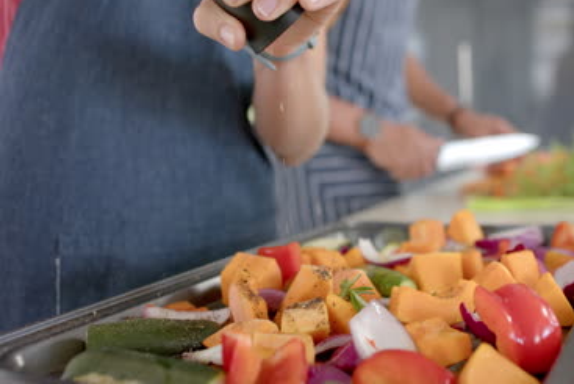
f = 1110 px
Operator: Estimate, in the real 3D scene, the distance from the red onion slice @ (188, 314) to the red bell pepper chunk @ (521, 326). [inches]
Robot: 8.1
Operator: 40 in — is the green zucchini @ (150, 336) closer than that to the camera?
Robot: yes
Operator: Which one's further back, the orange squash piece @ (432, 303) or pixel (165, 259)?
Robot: pixel (165, 259)
